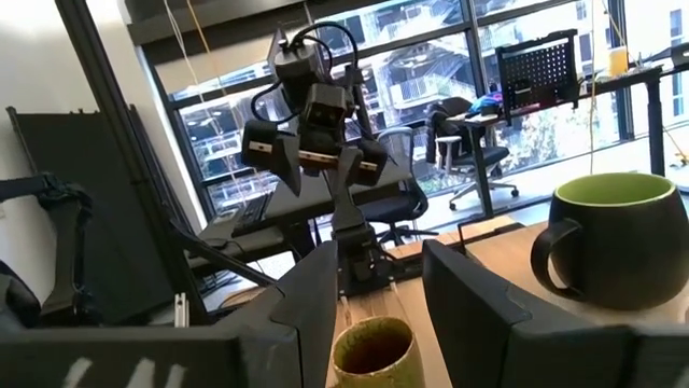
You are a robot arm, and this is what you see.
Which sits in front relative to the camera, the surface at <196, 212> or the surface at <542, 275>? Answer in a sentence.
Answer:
The surface at <542, 275> is in front.
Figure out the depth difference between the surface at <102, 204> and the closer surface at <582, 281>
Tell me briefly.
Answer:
By about 2.54 m.
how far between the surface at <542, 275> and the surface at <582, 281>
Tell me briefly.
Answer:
Roughly 0.04 m in a straight line.
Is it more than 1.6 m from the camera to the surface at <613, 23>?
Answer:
Yes
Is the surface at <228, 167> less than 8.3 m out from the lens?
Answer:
Yes
